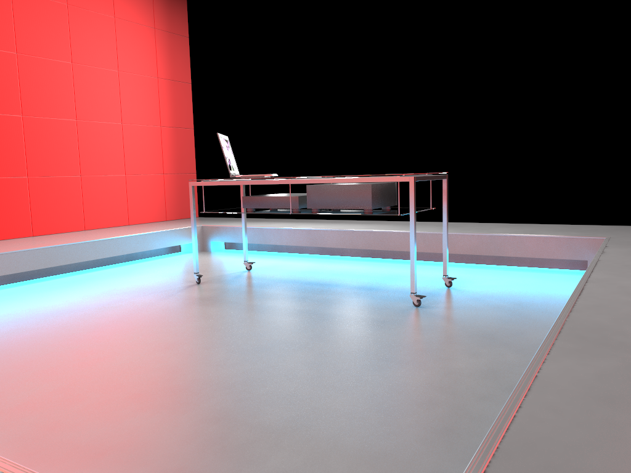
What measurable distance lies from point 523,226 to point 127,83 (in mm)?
3915

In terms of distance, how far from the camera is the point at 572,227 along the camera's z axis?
4.07 metres

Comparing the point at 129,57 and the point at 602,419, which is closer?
the point at 602,419

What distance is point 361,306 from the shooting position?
114 inches

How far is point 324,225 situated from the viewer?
486 centimetres

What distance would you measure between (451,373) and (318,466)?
74cm

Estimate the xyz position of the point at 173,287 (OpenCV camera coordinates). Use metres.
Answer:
(-0.92, 0.33, 3.53)

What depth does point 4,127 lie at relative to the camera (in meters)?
4.37

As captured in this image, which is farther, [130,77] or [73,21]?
[130,77]

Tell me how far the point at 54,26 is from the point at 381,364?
433 centimetres

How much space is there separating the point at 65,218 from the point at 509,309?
387cm

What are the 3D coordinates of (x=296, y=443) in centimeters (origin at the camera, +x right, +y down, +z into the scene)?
(-5, 54, 143)

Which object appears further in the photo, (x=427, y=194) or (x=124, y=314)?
(x=427, y=194)

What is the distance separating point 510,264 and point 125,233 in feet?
10.2

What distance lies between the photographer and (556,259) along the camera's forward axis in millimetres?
3787

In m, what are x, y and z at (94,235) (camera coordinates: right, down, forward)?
(-1.84, -0.01, 4.54)

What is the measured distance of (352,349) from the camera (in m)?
2.18

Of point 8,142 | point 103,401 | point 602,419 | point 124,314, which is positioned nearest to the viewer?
point 602,419

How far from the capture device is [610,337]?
1.44m

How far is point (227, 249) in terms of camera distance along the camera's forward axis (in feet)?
17.4

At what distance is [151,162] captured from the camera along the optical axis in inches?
223

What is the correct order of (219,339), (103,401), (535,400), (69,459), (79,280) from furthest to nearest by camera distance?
(79,280) → (219,339) → (103,401) → (69,459) → (535,400)

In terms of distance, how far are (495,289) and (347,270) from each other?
1.14 metres
